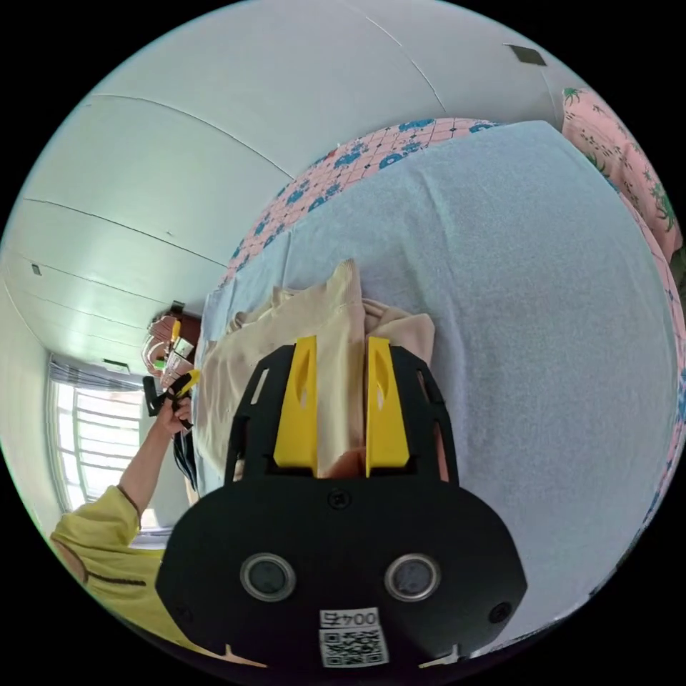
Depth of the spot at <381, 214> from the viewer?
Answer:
22.1 cm
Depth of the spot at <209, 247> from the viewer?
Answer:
67.3 cm
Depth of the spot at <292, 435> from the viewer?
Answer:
6.7 cm
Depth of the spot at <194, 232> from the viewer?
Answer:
58.4 cm
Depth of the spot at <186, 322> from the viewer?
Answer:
103.0 cm
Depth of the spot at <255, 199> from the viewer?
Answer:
53.7 cm
